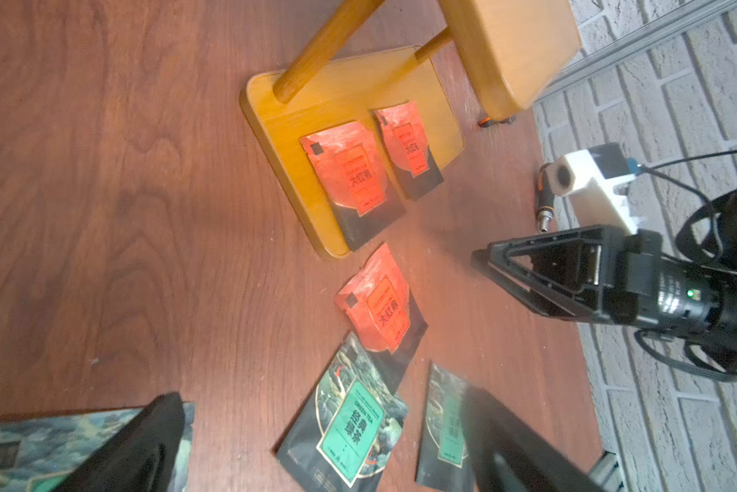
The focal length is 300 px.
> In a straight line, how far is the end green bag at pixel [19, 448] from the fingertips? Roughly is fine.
12cm.
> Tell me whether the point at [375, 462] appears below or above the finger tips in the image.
Below.
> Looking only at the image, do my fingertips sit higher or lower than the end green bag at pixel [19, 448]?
Higher.
